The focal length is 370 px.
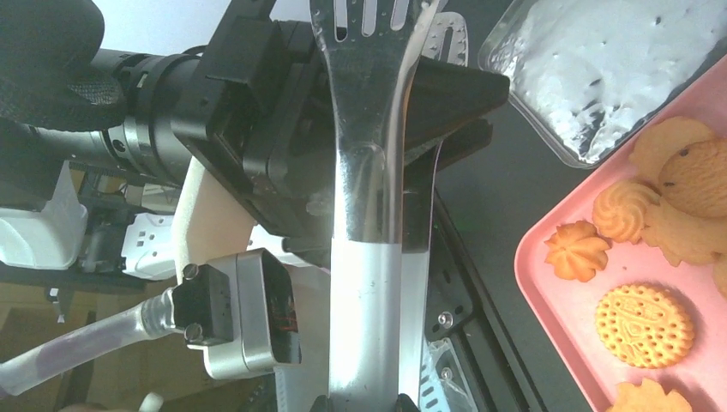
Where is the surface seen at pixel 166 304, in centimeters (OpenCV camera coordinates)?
(-5.9, 3.0, 11.4)

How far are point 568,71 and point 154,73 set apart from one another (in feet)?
0.970

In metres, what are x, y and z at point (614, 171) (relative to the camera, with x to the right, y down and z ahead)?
(0.171, -0.024, 0.247)

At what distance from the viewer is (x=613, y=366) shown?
231mm

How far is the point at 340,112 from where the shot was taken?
0.094m

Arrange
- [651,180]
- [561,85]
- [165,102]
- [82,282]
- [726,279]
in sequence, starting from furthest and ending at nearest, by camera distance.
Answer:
[82,282] → [561,85] → [651,180] → [726,279] → [165,102]

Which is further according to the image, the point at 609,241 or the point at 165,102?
the point at 609,241

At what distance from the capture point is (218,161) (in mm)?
124

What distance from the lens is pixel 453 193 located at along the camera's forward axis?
38.9cm

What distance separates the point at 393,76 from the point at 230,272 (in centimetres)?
8.4

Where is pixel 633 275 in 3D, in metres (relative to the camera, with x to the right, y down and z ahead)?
(0.172, 0.043, 0.231)

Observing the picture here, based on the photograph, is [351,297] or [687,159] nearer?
[351,297]

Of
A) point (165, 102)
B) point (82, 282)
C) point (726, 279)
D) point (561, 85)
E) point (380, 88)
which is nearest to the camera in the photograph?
point (380, 88)

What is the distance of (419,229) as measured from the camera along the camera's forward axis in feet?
0.493

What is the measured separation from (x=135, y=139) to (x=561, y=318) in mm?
283

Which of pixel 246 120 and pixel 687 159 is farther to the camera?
pixel 687 159

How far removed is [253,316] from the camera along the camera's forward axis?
123mm

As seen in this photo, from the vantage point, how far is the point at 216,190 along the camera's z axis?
136 mm

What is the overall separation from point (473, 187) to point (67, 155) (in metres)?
0.315

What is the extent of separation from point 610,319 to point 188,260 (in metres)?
0.242

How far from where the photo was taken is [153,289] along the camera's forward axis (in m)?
0.432

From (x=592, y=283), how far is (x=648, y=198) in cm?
6.6

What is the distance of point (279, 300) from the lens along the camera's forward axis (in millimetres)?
137
